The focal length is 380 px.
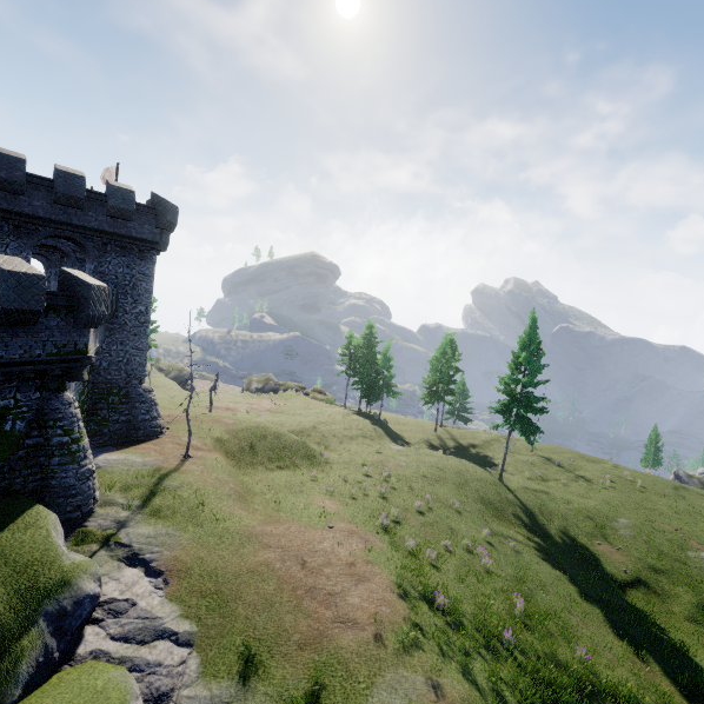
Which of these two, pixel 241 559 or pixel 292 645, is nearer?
pixel 292 645

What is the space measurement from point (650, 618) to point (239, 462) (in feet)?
85.9

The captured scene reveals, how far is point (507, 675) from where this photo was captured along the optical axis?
1259 centimetres

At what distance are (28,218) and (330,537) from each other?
2297 centimetres

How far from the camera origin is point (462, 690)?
35.6ft

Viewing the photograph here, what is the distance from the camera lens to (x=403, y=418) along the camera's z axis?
57.4 m

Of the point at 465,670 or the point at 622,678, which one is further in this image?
the point at 622,678

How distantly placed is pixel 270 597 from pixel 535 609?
13.4 meters

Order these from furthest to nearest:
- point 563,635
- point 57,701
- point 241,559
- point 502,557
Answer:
point 502,557 → point 563,635 → point 241,559 → point 57,701

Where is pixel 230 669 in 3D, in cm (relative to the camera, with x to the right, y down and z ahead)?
(-356, 931, 1126)

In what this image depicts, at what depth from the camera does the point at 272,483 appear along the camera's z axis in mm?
24089

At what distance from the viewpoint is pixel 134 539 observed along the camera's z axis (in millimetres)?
15196

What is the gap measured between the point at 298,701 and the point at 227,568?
543 cm

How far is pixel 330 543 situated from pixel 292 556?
1961 millimetres

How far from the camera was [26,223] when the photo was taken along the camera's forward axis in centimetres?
2056

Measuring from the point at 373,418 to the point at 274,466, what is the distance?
2058 cm

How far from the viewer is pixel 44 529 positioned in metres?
12.9

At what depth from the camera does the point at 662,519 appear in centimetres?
3179

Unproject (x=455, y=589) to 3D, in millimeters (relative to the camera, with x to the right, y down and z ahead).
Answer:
(4761, 10948, 17557)

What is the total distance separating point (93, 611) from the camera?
11.9 meters

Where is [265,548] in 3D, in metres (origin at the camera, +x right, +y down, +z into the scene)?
(-3.63, 8.27, 16.07)

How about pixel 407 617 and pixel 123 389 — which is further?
pixel 123 389

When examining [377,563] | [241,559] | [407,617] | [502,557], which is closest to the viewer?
[407,617]
